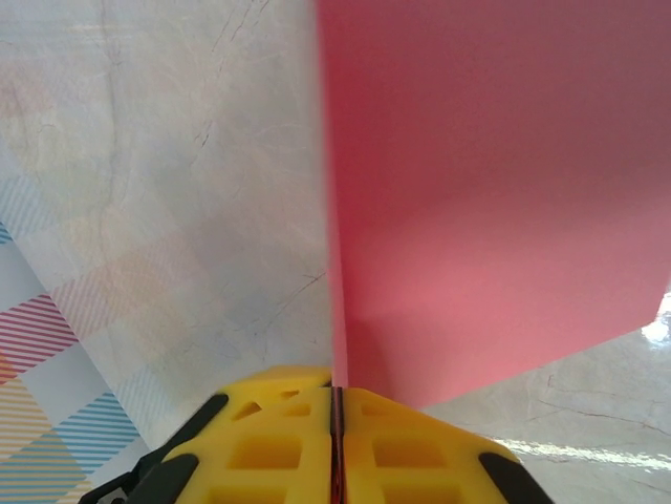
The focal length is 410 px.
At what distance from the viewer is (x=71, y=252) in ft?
1.318

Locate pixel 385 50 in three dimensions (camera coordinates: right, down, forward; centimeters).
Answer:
(1.5, -5.6, 11.3)

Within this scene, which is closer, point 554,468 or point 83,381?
point 554,468

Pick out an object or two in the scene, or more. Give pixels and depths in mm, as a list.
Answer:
- paper [493,189]: 111 mm

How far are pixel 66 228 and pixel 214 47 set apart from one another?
0.997ft

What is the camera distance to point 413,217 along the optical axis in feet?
0.420

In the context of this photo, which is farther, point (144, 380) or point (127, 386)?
point (127, 386)

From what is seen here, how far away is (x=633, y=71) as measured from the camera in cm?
8.5

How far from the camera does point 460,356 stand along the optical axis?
0.471ft

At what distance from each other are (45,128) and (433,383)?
1.055 ft

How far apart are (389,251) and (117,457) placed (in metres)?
0.645

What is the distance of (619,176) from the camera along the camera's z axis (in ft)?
0.308

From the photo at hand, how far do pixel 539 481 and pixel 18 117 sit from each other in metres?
0.419

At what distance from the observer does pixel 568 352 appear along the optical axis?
12.1cm

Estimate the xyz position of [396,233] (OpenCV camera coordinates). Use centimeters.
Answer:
(2.1, -0.6, 13.3)

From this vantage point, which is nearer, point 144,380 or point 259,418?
point 259,418

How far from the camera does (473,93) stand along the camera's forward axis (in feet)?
0.340

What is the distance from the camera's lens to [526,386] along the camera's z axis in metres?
0.136
